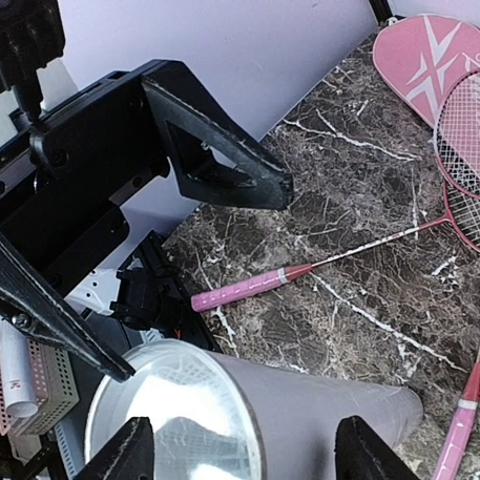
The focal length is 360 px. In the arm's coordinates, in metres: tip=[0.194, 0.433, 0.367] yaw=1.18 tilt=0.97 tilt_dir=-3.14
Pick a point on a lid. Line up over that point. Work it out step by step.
Lid: pixel (208, 452)
Where the gripper would land: (245, 435)
Offset right in the image ≈ -0.009 m
Offset up in the image ≈ -0.005 m
Image right, in the arm's axes = (cos(yaw), sin(yaw)) = (cos(1.18), sin(1.18)) = (0.381, 0.925)
Image up, in the arm's axes = (-sin(yaw), cos(yaw)) = (-0.925, 0.381)
Move = offset right × image right + offset up × image up = -0.009 × (0.381, 0.925) + (-0.005) × (-0.925, 0.381) = (0.001, -0.010) m
New position = tip + move = (0.194, 0.433) + (0.001, -0.010) = (0.195, 0.423) m
Distance to move = √(0.001² + (-0.010)²) = 0.010 m
Lined up already (within 0.02 m)? 0.010 < 0.02, so yes
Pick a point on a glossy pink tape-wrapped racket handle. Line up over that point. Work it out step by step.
Glossy pink tape-wrapped racket handle: pixel (462, 420)
Where the gripper would land: (245, 435)
Offset right in the image ≈ 0.076 m
Offset up in the image ≈ -0.030 m (as if seen from straight overhead; perspective puts the point's pixel above the landing spot)
Image right, in the arm's axes = (cos(yaw), sin(yaw)) = (cos(1.18), sin(1.18)) = (0.381, 0.925)
Image up, in the arm's axes = (-sin(yaw), cos(yaw)) = (-0.925, 0.381)
Move = offset right × image right + offset up × image up = 0.076 × (0.381, 0.925) + (-0.030) × (-0.925, 0.381) = (0.057, 0.059) m
New position = tip + move = (0.194, 0.433) + (0.057, 0.059) = (0.251, 0.492) m
Distance to move = √(0.057² + 0.059²) = 0.082 m
Lined up already (within 0.02 m)? 0.082 ≥ 0.02, so no
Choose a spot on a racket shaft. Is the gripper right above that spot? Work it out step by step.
Racket shaft: pixel (269, 280)
Where the gripper would land: (245, 435)
Offset right in the image ≈ -0.166 m (as if seen from straight overhead; perspective puts the point's pixel right of the landing spot)
Offset up in the image ≈ 0.188 m
Image right, in the arm's axes = (cos(yaw), sin(yaw)) = (cos(1.18), sin(1.18)) = (0.381, 0.925)
Image up, in the arm's axes = (-sin(yaw), cos(yaw)) = (-0.925, 0.381)
Move = offset right × image right + offset up × image up = -0.166 × (0.381, 0.925) + 0.188 × (-0.925, 0.381) = (-0.237, -0.082) m
New position = tip + move = (0.194, 0.433) + (-0.237, -0.082) = (-0.043, 0.351) m
Distance to move = √((-0.237)² + (-0.082)²) = 0.251 m
Lined up (within 0.02 m)? 0.251 ≥ 0.02, so no
